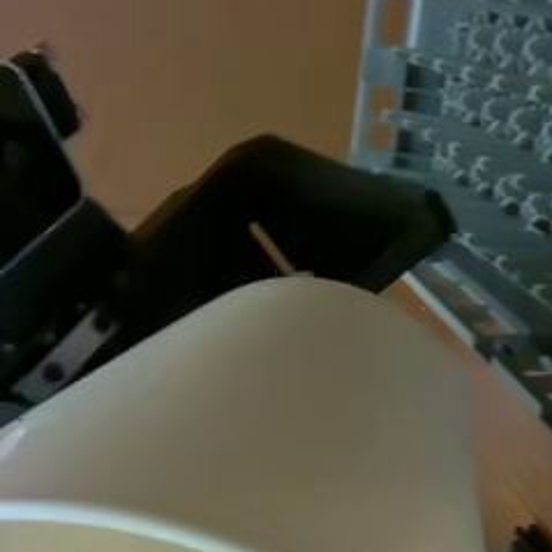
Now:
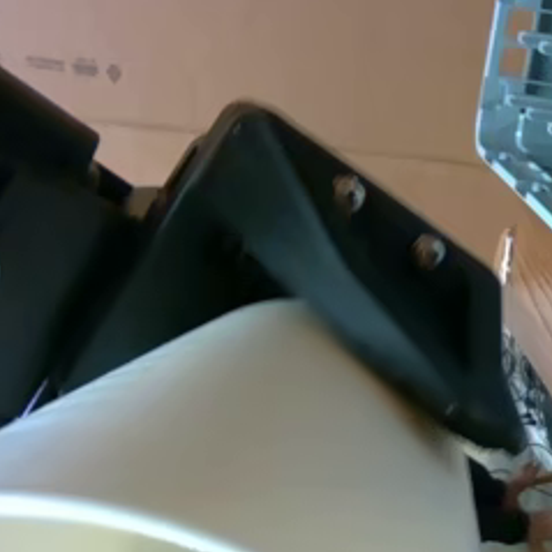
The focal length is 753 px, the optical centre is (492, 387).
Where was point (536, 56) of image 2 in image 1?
[402, 132]
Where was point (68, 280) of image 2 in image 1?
moved
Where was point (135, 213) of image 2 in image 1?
moved
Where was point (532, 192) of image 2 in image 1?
hidden
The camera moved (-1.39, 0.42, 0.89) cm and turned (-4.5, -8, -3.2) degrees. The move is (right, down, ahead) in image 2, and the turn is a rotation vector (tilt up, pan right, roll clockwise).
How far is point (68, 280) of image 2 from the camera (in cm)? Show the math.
Match in image 1: it moved, so can't triangulate
Estimated depth: about 14.9 cm
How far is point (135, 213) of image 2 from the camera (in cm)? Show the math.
Match in image 1: it moved, so can't triangulate
Estimated depth: about 15.6 cm
